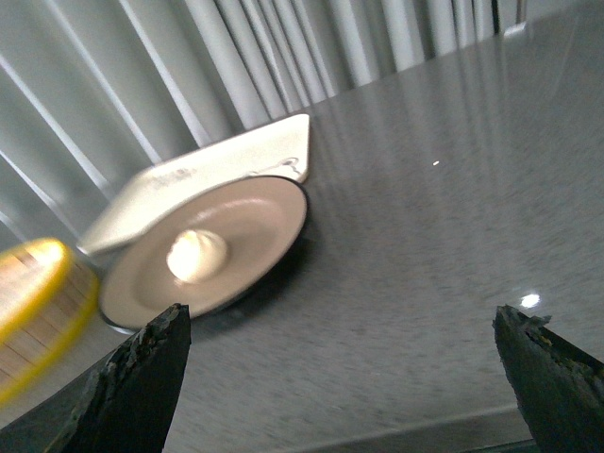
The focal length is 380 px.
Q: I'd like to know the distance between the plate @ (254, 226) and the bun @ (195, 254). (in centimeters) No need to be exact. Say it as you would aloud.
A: eight centimetres
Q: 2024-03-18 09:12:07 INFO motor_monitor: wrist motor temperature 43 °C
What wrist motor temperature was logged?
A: The logged wrist motor temperature was 43 °C.
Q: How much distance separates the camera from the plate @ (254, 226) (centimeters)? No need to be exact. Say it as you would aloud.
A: forty centimetres
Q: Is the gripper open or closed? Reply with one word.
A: Open
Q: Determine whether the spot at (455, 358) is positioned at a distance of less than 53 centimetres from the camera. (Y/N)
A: Y
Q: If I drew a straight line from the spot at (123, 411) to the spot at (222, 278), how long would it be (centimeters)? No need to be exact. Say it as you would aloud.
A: twenty-nine centimetres
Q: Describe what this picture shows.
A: A brown plate with a small pale, rounded item on it sits on a dark grey surface, next to a cream board and a yellow-rimmed object, with black gripper fingers in the foreground.
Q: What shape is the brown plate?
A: Round
